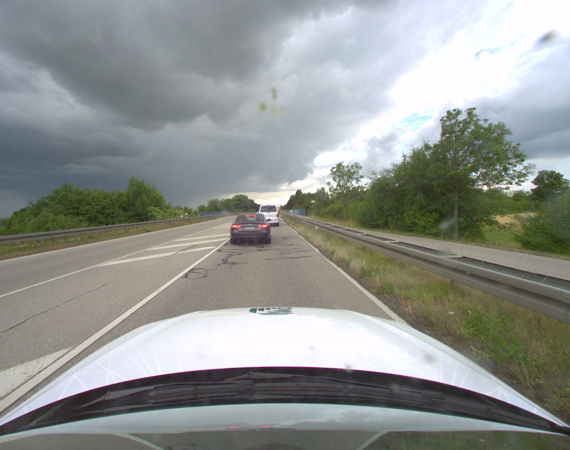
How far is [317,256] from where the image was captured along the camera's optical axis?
8.56 m

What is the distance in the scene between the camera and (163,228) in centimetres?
2169

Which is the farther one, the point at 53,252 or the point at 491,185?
the point at 491,185

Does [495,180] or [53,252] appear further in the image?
[495,180]

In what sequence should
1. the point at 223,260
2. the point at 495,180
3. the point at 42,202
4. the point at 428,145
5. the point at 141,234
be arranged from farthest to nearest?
1. the point at 42,202
2. the point at 141,234
3. the point at 428,145
4. the point at 495,180
5. the point at 223,260

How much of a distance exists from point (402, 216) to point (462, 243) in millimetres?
5740

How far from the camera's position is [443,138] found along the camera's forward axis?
38.2 ft

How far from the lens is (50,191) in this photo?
21.2 metres

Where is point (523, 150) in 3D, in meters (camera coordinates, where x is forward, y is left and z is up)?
(11.23, -9.69, 3.03)

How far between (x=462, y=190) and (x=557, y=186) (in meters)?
61.7

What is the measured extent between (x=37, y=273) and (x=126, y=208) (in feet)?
68.7

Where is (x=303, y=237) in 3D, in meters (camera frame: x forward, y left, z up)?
(14.20, -0.91, -0.64)

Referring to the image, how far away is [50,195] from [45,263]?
18.9 metres

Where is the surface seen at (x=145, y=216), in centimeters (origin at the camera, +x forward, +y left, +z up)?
(2559, 1429, 82)

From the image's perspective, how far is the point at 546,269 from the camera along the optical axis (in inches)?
258

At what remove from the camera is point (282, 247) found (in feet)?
34.9

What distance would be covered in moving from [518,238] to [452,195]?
146 inches

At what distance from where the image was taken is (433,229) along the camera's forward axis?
14428mm

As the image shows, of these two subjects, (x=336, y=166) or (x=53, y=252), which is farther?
(x=336, y=166)

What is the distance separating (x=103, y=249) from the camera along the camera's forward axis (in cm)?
1032

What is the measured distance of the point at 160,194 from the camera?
33.3 m

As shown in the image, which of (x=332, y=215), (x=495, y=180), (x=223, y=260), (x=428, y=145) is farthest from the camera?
(x=332, y=215)

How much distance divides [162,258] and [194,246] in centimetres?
300
